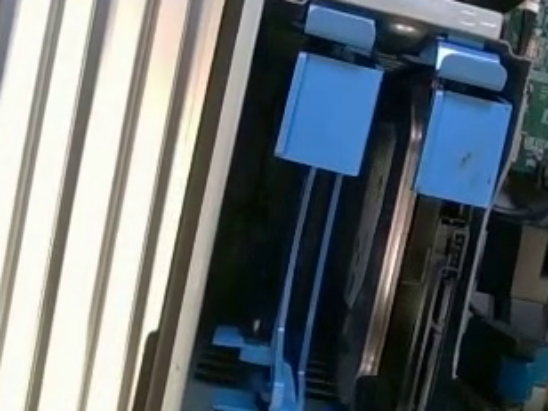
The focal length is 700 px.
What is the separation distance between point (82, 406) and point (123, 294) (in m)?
0.06

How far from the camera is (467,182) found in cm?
17.0

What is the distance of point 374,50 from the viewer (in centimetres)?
18.1

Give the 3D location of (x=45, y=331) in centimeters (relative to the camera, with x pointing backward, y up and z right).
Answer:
(-34.2, -5.8, -10.4)

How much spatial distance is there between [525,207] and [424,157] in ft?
0.56

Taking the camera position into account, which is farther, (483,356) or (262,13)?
(483,356)

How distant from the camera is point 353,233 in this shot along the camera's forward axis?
0.20 meters

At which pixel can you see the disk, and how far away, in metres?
(410, 265), 0.179 metres

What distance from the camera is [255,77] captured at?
0.584 ft

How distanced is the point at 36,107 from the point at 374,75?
20.9cm

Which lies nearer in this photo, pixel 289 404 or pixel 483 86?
pixel 483 86

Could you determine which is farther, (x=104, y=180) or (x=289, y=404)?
(x=104, y=180)

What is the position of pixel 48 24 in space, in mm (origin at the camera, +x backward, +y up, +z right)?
(-326, 82, -100)

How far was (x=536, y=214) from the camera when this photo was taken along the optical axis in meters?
0.30

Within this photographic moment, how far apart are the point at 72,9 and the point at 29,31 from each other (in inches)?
0.83

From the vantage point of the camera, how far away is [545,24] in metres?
0.30

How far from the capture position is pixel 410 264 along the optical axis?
0.18m

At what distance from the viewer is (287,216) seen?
20.4 centimetres
